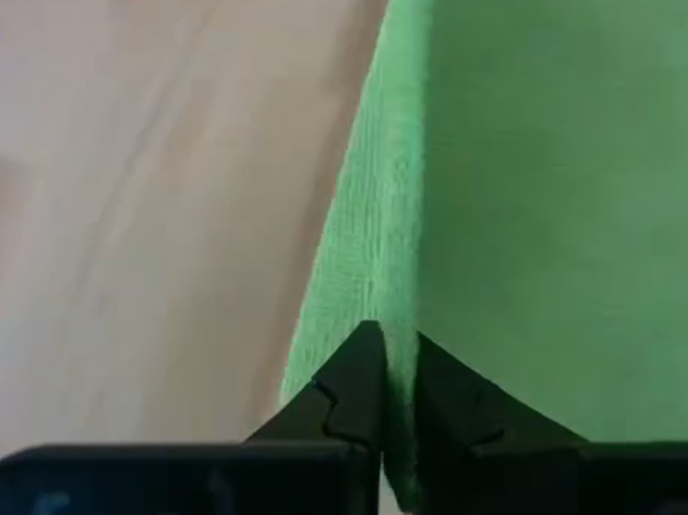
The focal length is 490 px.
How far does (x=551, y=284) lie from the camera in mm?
133

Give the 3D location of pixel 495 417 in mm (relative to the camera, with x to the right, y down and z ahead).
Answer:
(20, 21, 64)

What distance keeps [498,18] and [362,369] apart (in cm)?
10.3

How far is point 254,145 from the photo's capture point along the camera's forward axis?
13.2 cm

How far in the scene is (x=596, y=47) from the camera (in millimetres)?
130

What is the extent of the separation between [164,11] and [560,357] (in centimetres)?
14.3

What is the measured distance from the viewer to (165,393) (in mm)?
135

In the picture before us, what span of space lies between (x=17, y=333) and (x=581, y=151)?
0.163m

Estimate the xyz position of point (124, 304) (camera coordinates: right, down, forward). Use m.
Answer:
(-0.061, 0.013, 0.134)

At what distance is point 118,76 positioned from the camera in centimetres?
13.2

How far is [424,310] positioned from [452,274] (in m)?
0.012

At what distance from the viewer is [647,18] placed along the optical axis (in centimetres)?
12.9

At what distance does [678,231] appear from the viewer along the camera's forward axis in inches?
5.17

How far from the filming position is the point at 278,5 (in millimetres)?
130

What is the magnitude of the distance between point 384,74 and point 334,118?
0.017 metres

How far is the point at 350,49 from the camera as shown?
13.0 centimetres

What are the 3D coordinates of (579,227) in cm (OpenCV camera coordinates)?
(6.4, -0.8, 13.2)

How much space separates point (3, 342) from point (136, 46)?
0.091 m
